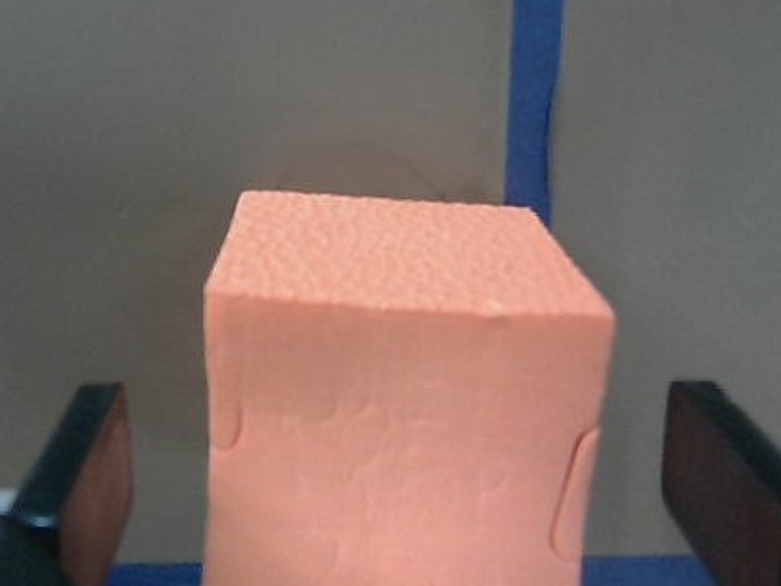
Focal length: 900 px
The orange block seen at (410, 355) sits 3.7 cm from the gripper's fingertips.
